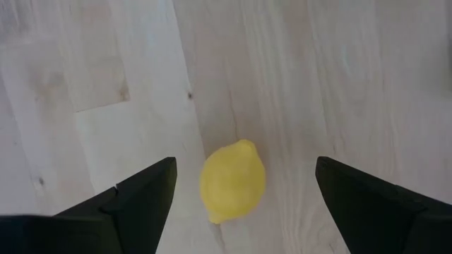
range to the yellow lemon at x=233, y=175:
0.136 metres
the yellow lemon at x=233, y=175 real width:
0.042 metres
